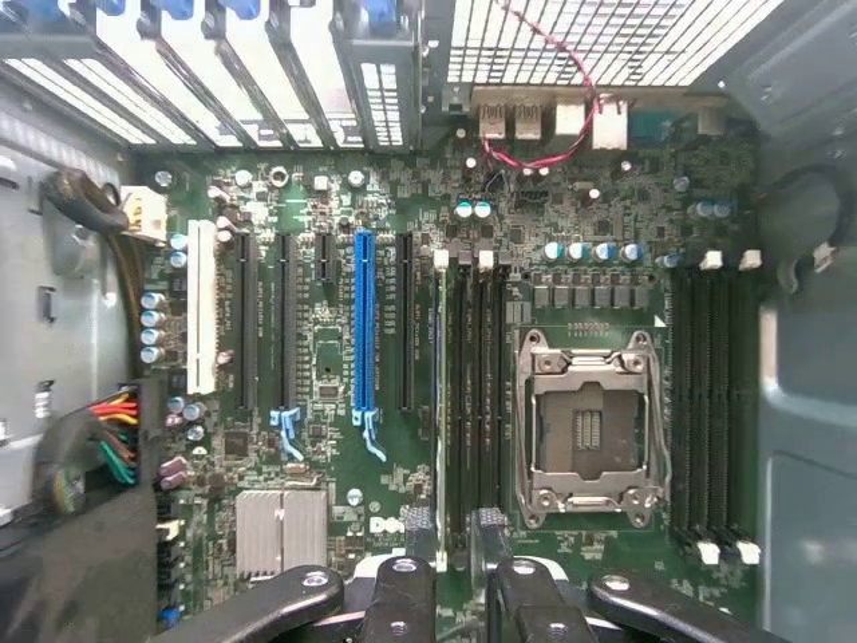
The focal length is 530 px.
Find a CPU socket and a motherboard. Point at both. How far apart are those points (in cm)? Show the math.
CPU socket: pixel (591, 442), depth ≈ 27.3 cm
Motherboard: pixel (447, 334), depth ≈ 27.3 cm
Difference in the image plane ≈ 9.3 cm
Depth difference = 27.3 − 27.3 = 0.0 cm
Straight-line distance = √(difference in the image plane² + depth difference²) = √(9.3² + 0.0²) = 9.3 cm
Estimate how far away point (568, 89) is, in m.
0.24
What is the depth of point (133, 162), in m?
0.27
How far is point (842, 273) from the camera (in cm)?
22.6
